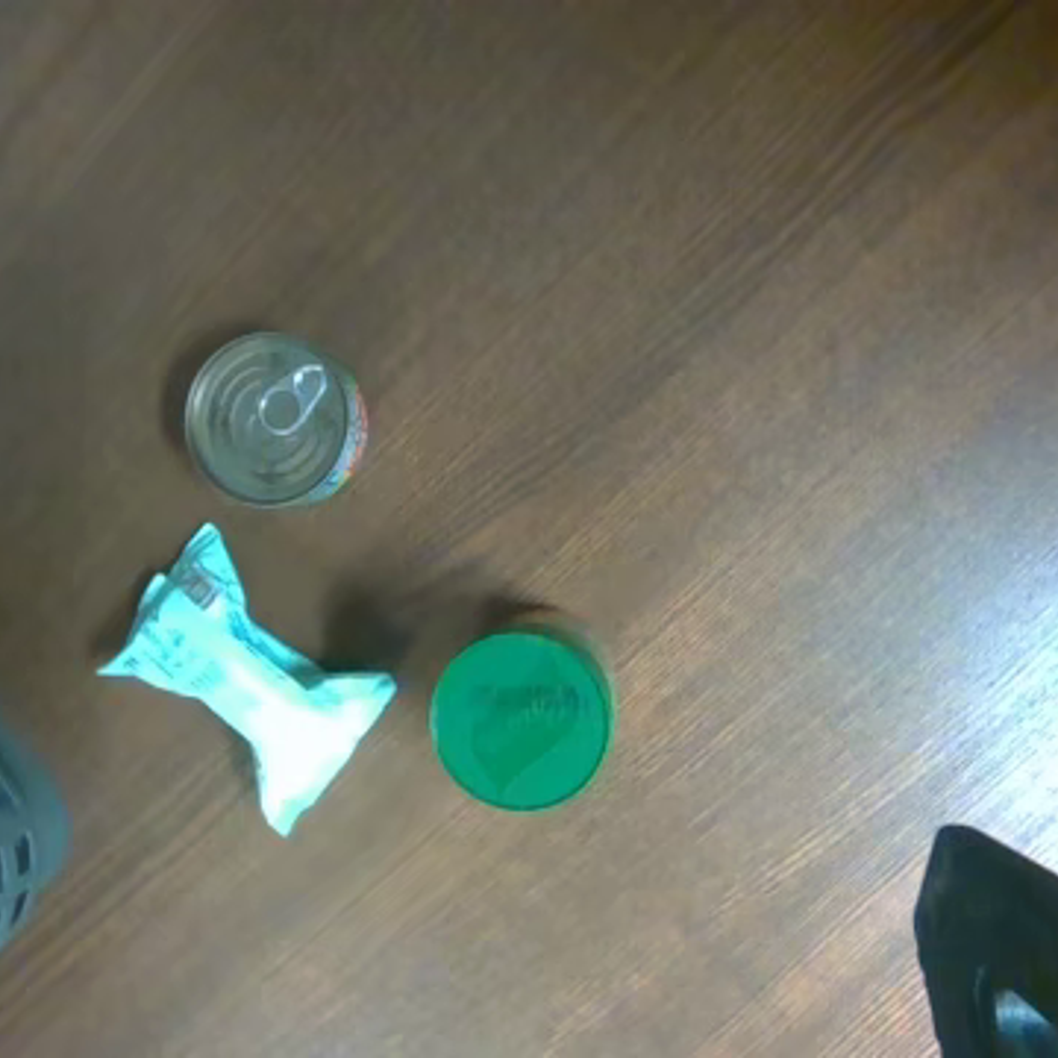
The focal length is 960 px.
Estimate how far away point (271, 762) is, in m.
0.412
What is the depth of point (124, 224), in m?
0.463
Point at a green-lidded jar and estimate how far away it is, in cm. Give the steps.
Pixel: (524, 689)
Edge pixels: (441, 760), (609, 676)
Size in pixels = √((609 − 441)² + (760 − 676)²) = 188 px
Actual size ≈ 6.9 cm
Depth = focal length × actual size / size in pixels = 960 × 6.9 / 188 = 35.2 cm
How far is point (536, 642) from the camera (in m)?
0.346
